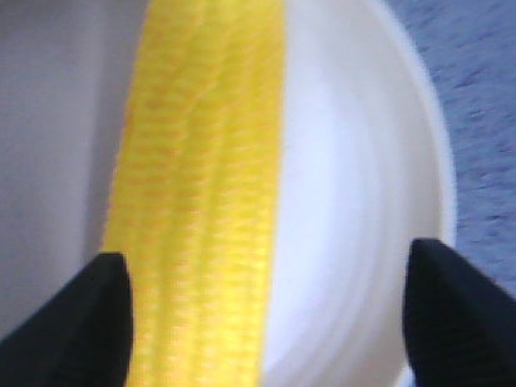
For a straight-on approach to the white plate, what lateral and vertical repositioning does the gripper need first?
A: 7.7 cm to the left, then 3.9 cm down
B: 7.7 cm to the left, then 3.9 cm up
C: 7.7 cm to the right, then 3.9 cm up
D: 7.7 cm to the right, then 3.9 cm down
B: 7.7 cm to the left, then 3.9 cm up
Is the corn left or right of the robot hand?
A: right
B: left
B: left
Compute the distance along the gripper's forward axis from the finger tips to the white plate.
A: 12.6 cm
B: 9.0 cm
B: 9.0 cm
